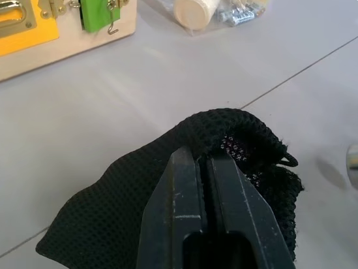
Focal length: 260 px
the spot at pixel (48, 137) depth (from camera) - 9.0in
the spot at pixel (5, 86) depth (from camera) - 9.9in
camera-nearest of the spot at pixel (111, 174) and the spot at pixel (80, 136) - the spot at pixel (111, 174)
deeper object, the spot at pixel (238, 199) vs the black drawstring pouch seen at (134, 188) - the black drawstring pouch seen at (134, 188)
